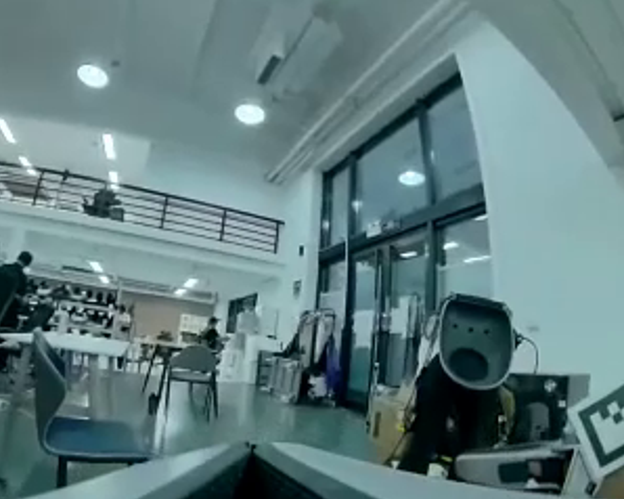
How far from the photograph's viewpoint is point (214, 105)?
6.12 metres

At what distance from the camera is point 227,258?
20.229 ft

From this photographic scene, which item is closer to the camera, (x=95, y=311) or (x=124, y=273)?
(x=95, y=311)

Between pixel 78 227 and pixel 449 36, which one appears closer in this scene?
pixel 449 36

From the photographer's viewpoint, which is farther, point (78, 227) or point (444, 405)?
point (78, 227)

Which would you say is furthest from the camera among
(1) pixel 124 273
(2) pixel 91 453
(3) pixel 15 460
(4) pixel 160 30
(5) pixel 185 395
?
(1) pixel 124 273

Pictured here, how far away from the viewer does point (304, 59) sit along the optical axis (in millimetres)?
4679

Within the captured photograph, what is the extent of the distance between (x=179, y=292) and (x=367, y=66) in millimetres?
5459

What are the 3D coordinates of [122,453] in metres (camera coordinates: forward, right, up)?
(0.825, -0.637, -0.711)

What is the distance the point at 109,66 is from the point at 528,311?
7.18 meters

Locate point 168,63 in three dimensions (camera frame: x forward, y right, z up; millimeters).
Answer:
(5123, -2485, 3541)

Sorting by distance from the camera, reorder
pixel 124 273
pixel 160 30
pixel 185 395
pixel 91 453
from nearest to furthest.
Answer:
pixel 91 453, pixel 185 395, pixel 160 30, pixel 124 273

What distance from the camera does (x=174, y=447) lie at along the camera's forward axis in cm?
188.8

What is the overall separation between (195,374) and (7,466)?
1977mm

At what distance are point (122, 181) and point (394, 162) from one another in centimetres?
525.7

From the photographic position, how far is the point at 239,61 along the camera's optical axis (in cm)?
531.3

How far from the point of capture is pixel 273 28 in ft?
13.66

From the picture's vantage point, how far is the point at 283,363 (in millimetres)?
4824

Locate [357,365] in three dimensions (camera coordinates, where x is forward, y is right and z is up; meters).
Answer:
(4.517, 0.704, -1.693)

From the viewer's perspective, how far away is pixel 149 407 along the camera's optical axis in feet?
8.38

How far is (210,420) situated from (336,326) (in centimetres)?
260.0

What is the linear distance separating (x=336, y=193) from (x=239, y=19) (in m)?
3.53

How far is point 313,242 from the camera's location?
19.929 feet
